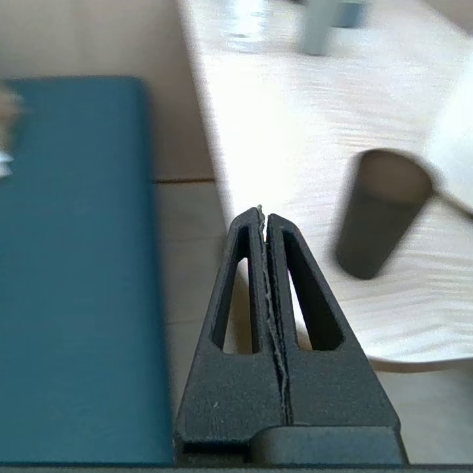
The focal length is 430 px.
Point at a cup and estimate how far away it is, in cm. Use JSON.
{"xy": [378, 211], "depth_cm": 37.3}
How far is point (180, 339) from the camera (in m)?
1.365
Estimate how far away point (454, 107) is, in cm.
51.5
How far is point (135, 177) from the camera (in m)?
1.037
